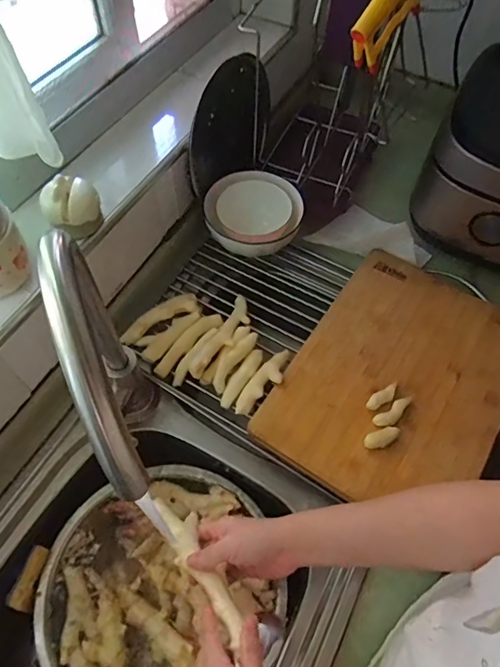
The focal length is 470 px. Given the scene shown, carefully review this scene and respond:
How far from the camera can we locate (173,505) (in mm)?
640

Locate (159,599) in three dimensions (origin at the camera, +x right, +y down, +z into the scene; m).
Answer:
(-0.115, 0.338, 0.597)

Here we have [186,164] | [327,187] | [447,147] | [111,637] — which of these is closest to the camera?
[111,637]

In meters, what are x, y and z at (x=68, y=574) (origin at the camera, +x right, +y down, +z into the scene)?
(-0.231, 0.306, 0.598)

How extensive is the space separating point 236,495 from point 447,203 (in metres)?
0.521

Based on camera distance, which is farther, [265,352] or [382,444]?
[265,352]

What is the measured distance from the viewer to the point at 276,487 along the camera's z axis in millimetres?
616

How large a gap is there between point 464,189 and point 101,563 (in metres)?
0.704

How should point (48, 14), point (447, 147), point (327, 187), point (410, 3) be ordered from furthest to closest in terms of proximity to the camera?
point (48, 14), point (327, 187), point (447, 147), point (410, 3)

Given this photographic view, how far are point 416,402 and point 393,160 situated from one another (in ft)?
1.565

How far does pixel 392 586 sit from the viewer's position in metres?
0.521

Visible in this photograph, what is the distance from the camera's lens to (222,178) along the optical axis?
2.334 feet

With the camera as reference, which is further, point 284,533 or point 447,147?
point 447,147

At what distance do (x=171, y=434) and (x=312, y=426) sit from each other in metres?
0.194

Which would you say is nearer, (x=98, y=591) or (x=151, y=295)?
(x=98, y=591)

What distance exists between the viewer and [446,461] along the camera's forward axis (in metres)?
0.596

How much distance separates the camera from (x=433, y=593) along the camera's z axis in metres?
0.485

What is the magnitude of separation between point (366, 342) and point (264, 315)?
15.7cm

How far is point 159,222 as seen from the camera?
713 millimetres

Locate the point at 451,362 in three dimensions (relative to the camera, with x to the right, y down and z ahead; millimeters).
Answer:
(284, 40, 663)

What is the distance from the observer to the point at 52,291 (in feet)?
0.939

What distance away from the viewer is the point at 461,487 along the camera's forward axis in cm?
42.4

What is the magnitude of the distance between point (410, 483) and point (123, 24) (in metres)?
0.760
